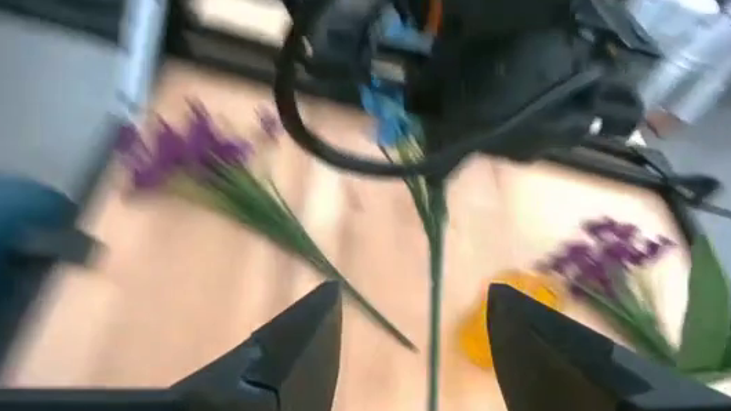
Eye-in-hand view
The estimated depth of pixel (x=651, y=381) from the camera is 5.9cm.
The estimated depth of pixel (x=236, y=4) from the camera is 62.8cm.
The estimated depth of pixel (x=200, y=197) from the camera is 42.8cm.
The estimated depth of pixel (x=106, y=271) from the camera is 36.1cm.
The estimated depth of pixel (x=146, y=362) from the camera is 32.8cm.
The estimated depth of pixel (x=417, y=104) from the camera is 23.1cm.
